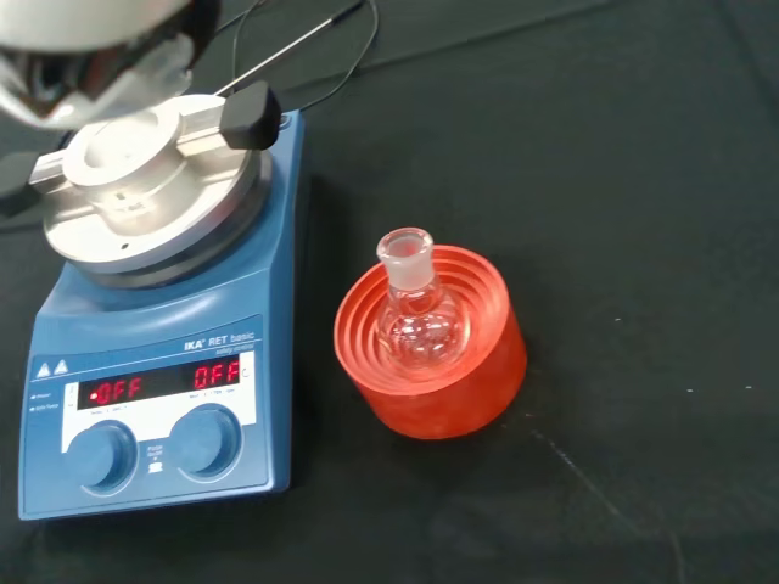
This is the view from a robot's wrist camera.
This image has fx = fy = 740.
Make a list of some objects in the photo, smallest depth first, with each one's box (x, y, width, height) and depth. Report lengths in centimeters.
- red flask stand: [335, 246, 192, 193]; 36.4 cm
- clear glass flask: [377, 228, 93, 143]; 37.7 cm
- blue hotplate stirrer: [18, 86, 285, 434]; 41.5 cm

